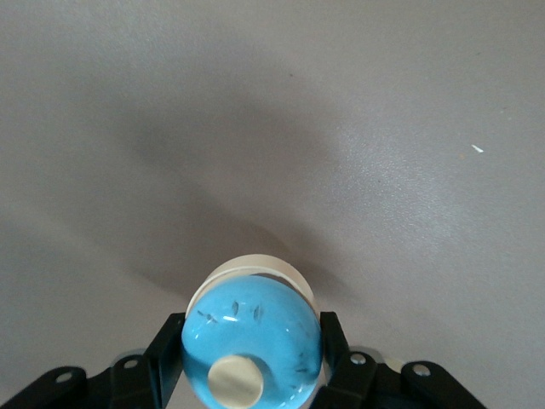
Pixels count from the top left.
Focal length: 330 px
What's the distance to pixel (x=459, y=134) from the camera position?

Roughly 6.7 inches

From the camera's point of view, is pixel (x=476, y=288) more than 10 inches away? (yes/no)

No

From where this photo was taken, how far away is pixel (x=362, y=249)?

Roughly 7.2 inches

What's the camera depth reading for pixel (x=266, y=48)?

Roughly 6.7 inches

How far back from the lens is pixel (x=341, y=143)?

Roughly 6.9 inches

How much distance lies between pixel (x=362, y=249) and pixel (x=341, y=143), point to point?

Roughly 2.3 inches

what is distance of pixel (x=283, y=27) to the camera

Roughly 6.6 inches

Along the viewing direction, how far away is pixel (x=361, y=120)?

Roughly 6.8 inches

